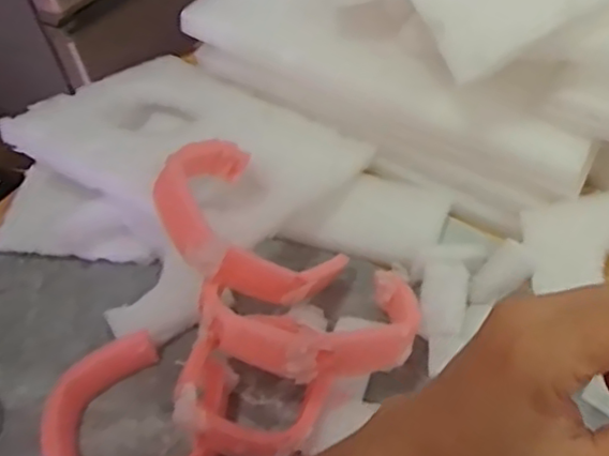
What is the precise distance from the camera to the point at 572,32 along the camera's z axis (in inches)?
19.02

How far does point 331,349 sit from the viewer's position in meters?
0.434

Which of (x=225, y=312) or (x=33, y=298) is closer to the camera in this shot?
(x=225, y=312)

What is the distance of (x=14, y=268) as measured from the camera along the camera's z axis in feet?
2.038

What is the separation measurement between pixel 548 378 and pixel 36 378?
0.427m

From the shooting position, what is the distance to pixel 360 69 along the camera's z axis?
620 millimetres

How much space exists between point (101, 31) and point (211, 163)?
515mm

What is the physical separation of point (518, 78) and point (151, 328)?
1.168ft

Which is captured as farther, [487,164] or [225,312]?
[487,164]

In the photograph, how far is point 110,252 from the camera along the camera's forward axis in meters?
0.612

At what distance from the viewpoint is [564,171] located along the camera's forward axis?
0.543 meters

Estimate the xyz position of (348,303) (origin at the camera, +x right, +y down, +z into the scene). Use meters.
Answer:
(0.039, 0.061, 0.560)

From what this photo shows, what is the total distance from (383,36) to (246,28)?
13.4 centimetres

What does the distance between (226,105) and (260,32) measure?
0.076 meters

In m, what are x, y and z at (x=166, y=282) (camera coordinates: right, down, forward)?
(-0.101, 0.041, 0.554)

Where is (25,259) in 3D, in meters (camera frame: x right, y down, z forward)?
(-0.227, 0.025, 0.623)

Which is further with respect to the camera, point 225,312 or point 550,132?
point 550,132

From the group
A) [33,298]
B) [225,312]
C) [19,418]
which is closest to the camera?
[225,312]

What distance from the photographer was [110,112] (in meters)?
0.645

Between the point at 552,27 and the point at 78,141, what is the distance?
37.9 centimetres

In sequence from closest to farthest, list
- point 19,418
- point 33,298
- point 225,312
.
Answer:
point 225,312 < point 19,418 < point 33,298

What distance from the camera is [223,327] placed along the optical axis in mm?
465

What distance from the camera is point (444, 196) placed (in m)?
0.599
